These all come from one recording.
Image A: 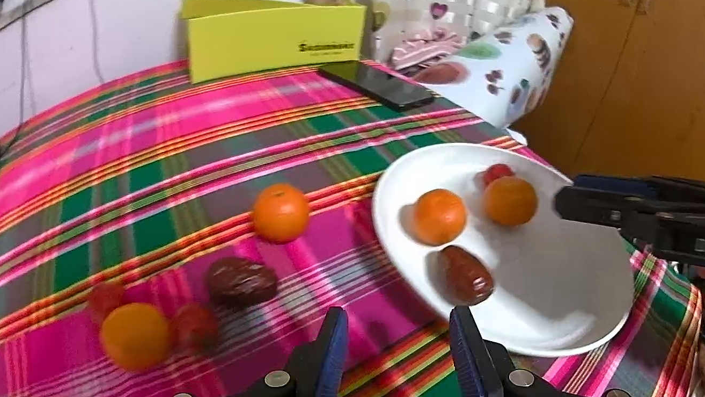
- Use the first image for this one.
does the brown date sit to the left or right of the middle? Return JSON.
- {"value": "right"}
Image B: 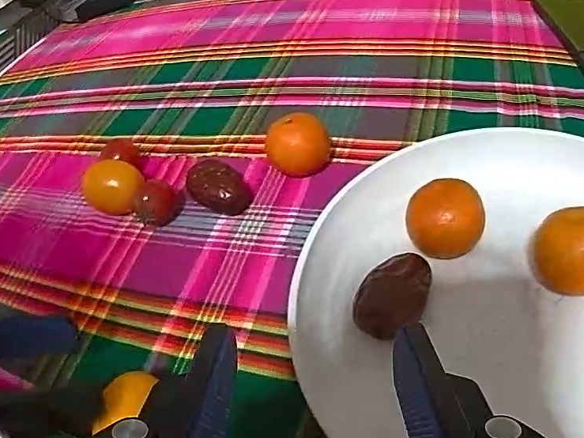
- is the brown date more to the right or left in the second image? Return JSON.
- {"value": "right"}
